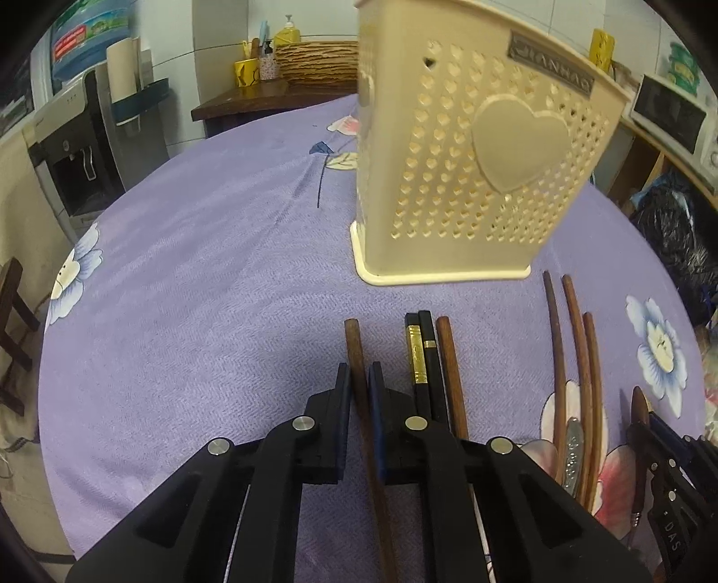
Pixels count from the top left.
(1) Estimate how far pixel 575,186 lies from pixel 226,85 in the physical scene. [meters] Tell me briefly.
Solution: roughly 1.009 m
(2) Estimate how far pixel 456,400 lies from pixel 478,174 in the physical scene. [meters] Tell me briefly.
Solution: roughly 0.107 m
(3) Estimate how far pixel 532,358 lies from pixel 243,232 in the physical scene. [meters] Tell me briefly.
Solution: roughly 0.214 m
